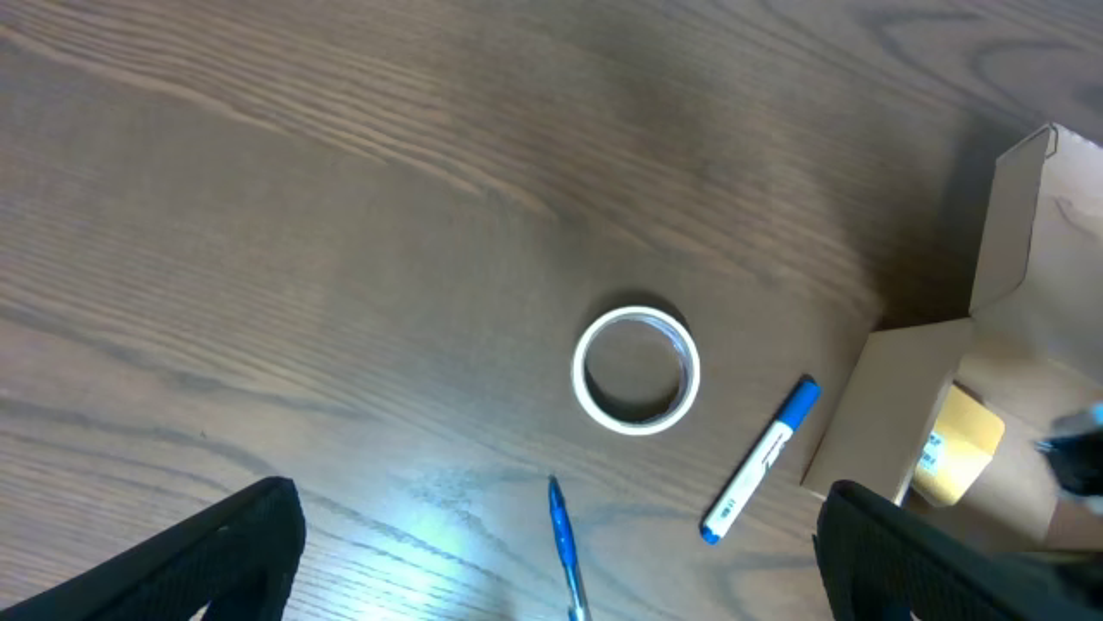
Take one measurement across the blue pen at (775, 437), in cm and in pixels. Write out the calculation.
Real span ≈ 14.2 cm
Edge pixels: (705, 541), (814, 381)
Apparent span = sqrt((814 - 705)^2 + (541 - 381)^2) = 194 px
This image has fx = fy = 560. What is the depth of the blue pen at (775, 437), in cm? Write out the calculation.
Depth = focal length * real span / apparent span = 560 * 14.2 / 194 = 41.0 cm
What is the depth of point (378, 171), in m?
0.427
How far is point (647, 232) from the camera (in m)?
0.435
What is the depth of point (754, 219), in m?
0.442
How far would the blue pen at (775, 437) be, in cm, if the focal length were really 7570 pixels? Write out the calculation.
Depth = focal length * real span / apparent span = 7570 * 14.2 / 194 = 554.1 cm
